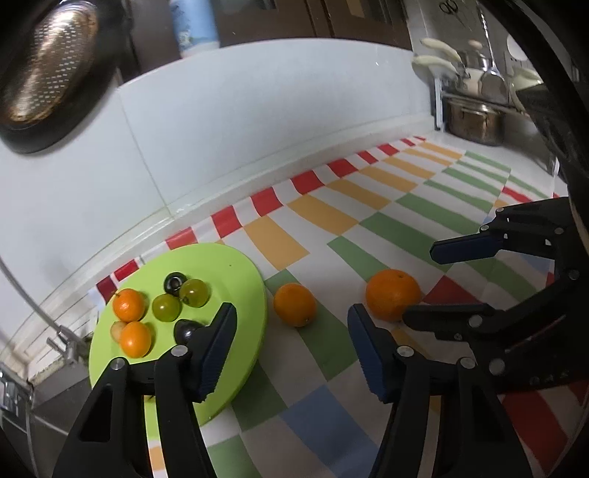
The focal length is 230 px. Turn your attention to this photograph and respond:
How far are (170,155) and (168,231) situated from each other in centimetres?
10.3

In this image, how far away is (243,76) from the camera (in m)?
0.24

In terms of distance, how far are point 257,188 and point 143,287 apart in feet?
0.69

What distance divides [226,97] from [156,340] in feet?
0.99

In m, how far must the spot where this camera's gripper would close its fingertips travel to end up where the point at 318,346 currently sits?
0.05

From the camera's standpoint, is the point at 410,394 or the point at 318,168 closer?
the point at 410,394

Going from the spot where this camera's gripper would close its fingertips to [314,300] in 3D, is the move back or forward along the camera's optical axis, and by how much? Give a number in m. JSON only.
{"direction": "forward", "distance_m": 0.038}

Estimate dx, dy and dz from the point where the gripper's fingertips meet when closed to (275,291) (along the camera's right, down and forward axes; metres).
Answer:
(-0.015, 0.003, 0.073)

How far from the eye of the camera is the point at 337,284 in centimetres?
19.5

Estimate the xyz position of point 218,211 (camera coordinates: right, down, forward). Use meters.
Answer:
(-0.104, -0.054, 0.305)

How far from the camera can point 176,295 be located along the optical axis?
0.20 m

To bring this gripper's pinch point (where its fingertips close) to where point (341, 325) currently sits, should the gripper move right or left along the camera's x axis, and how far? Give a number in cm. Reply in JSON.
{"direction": "right", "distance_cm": 3.8}

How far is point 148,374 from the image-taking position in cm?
6.2

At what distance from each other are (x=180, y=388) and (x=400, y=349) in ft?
0.26

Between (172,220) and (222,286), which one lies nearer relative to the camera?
(222,286)

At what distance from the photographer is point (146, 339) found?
0.538 ft

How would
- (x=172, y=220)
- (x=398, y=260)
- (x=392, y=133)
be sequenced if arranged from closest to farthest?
(x=398, y=260) → (x=172, y=220) → (x=392, y=133)

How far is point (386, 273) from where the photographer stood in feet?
0.50

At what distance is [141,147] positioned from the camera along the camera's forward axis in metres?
0.22

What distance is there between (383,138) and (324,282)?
14.90 inches

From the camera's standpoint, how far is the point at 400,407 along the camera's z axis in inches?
1.85

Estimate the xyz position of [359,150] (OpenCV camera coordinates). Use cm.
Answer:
(12.9, -19.1, 39.0)

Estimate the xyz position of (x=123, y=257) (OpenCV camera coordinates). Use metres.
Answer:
(-0.235, 0.010, 0.251)

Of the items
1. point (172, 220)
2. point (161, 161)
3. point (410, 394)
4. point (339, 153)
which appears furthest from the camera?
point (339, 153)

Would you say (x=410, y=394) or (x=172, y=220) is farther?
(x=172, y=220)

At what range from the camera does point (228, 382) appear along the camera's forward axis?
129mm

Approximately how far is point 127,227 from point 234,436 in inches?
11.19
